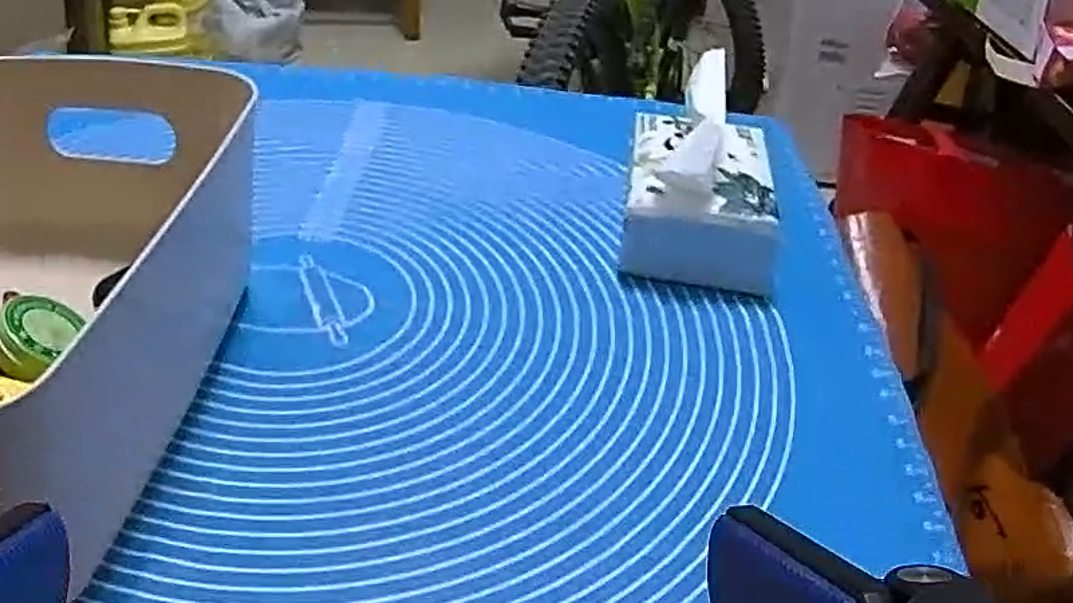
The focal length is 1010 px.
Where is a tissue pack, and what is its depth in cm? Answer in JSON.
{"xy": [726, 235], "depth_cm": 55.5}
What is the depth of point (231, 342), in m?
0.523
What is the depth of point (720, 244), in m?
0.559
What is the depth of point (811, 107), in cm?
164.2
